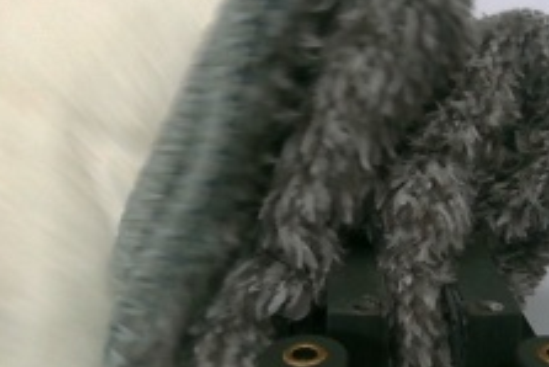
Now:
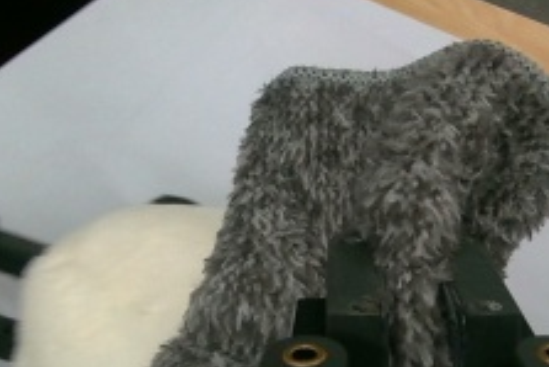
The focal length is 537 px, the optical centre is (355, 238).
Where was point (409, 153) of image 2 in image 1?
moved
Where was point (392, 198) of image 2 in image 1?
moved
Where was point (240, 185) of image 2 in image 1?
moved
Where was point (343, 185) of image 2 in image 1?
moved
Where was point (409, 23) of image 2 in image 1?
out of view
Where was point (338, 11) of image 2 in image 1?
out of view
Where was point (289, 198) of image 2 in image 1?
moved
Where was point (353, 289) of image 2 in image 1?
on the gripper
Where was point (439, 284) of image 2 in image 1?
on the gripper
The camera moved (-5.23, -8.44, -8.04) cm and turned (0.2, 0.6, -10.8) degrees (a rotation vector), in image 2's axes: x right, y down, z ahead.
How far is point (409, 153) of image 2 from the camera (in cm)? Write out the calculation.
In image 1: it moved, so can't triangulate
Estimated depth ≈ 10.4 cm
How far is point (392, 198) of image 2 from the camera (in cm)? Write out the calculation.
In image 1: it moved, so can't triangulate
Estimated depth ≈ 9.6 cm
